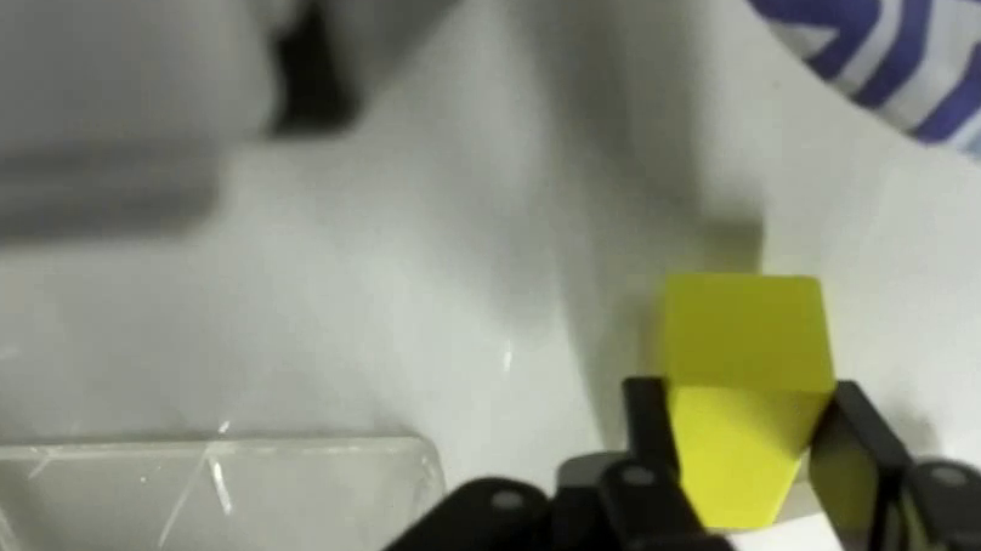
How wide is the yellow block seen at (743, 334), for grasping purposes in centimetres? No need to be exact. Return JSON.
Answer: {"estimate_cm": 3}
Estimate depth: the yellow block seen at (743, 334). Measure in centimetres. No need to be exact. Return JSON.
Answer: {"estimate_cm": 16}
